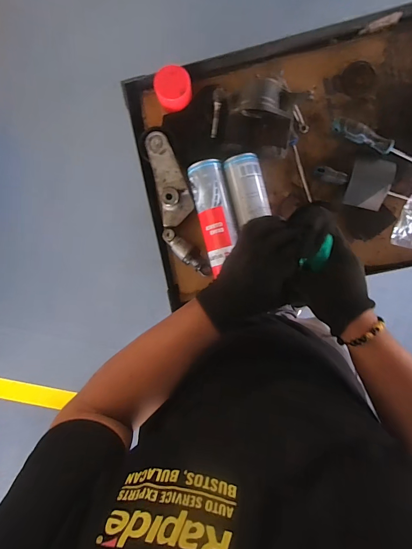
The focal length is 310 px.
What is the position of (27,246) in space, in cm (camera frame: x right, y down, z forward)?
(-101.5, -15.8, 177.6)

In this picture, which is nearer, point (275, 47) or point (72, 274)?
point (275, 47)

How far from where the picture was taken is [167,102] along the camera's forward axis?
576 millimetres

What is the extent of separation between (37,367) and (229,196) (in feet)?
6.712

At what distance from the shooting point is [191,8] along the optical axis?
157.8cm

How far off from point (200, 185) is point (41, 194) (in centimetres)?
147.6

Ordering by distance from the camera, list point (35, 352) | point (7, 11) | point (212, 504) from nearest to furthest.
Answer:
point (212, 504) → point (7, 11) → point (35, 352)

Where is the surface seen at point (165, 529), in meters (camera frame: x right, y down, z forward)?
(-0.027, 0.170, 0.208)

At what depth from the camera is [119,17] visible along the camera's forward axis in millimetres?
1623

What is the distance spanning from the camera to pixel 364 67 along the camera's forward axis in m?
0.578

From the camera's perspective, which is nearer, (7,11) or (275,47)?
(275,47)

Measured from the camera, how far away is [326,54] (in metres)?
0.598

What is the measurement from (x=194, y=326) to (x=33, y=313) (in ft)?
6.097

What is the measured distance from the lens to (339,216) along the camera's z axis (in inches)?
23.34

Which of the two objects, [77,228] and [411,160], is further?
[77,228]

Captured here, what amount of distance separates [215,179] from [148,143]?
0.491ft

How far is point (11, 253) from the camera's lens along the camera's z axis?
1732 mm

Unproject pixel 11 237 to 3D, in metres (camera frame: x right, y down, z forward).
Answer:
(-1.066, -0.202, 1.709)

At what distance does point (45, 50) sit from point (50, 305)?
139.6 centimetres

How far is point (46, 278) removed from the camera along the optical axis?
1.889m

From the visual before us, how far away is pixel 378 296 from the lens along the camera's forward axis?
1420mm

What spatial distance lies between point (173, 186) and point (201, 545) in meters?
0.514

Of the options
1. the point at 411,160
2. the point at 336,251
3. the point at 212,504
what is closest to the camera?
the point at 212,504
